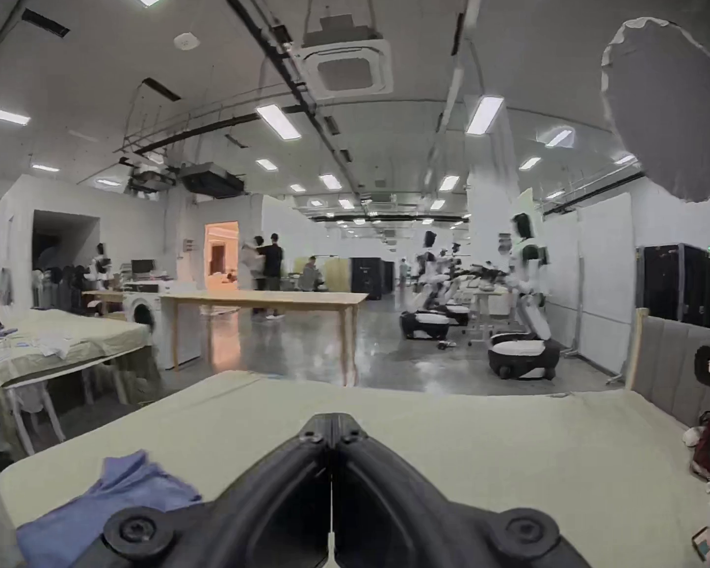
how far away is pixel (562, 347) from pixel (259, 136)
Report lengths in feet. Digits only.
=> 28.9
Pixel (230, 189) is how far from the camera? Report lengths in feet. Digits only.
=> 21.8
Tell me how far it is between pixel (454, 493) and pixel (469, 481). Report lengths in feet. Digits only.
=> 0.2
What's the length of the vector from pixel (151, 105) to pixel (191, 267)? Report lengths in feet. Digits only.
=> 15.6
